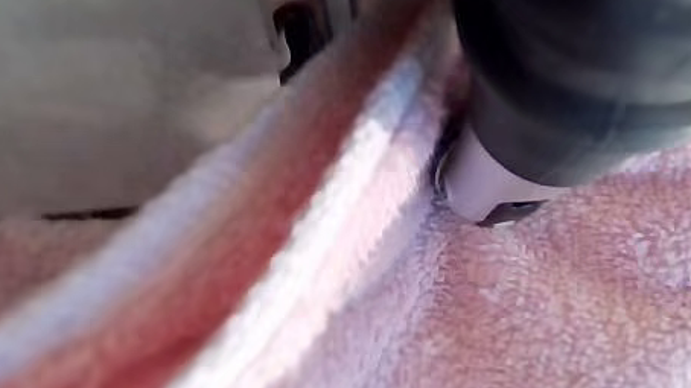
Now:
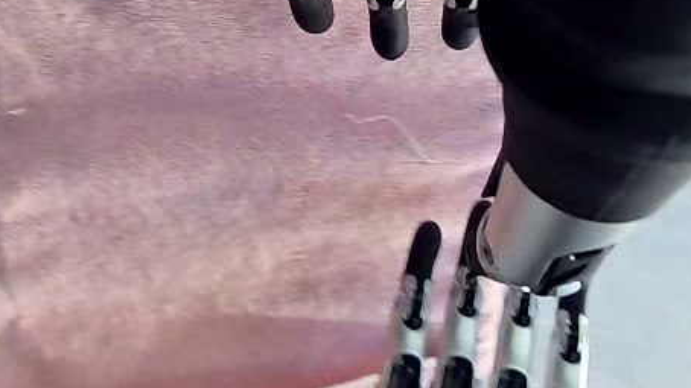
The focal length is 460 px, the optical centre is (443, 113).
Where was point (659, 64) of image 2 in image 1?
on the gripper
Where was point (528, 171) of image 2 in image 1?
on the gripper
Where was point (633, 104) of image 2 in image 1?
on the gripper
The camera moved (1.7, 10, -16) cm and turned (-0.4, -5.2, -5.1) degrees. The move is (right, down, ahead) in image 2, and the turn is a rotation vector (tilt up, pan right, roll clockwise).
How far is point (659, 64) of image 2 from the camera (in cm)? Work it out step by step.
Match in image 1: it moves with the camera, so can't triangulate
Depth ≈ 6.4 cm
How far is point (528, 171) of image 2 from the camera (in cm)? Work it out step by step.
Match in image 1: it moves with the camera, so can't triangulate
Depth ≈ 9.8 cm
